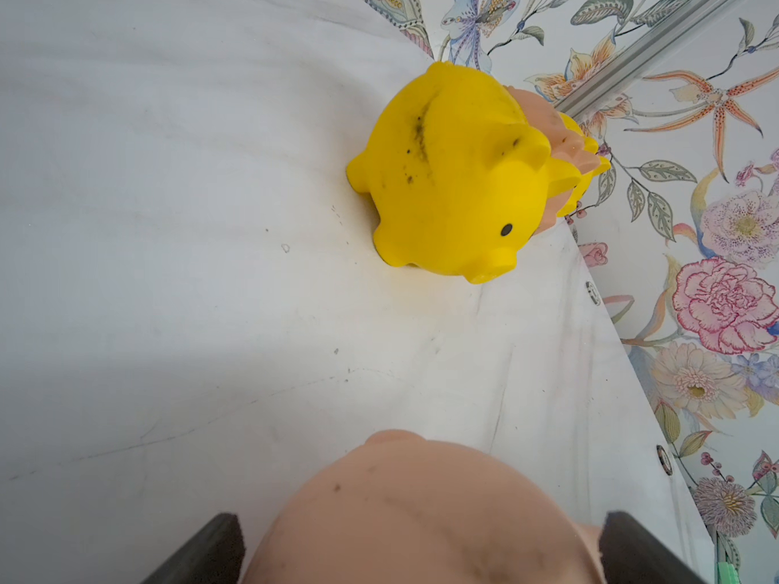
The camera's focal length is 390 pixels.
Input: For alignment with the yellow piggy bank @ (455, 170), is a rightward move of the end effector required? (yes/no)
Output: yes
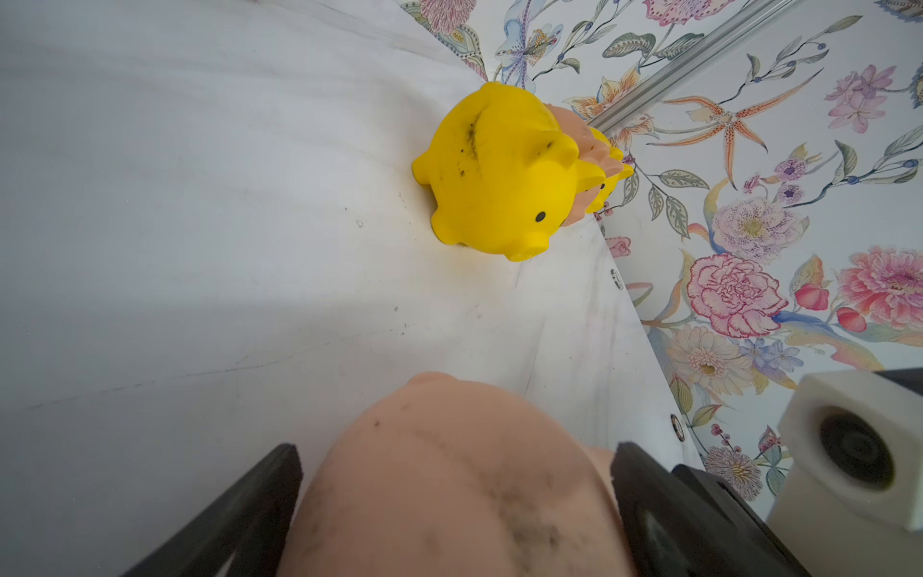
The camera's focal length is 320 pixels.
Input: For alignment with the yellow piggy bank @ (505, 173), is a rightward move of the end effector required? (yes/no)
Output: yes
